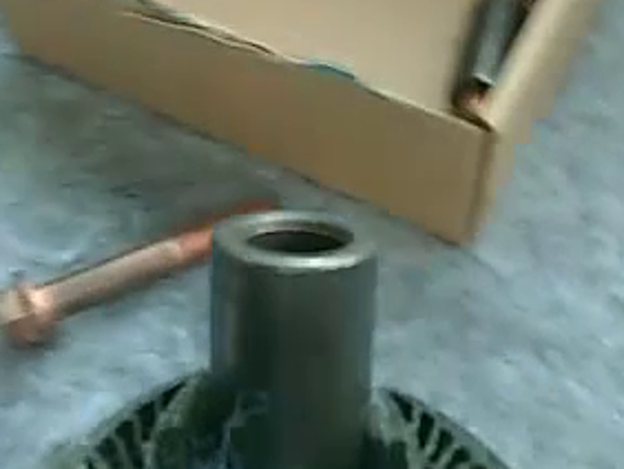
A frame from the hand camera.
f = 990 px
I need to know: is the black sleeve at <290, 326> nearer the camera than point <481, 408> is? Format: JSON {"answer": true}
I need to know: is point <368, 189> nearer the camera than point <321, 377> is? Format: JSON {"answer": false}
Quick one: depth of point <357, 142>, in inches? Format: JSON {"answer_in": 9.6}
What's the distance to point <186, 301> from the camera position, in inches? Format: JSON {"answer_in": 10.0}
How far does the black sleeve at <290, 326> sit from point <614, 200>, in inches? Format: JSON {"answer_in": 7.4}
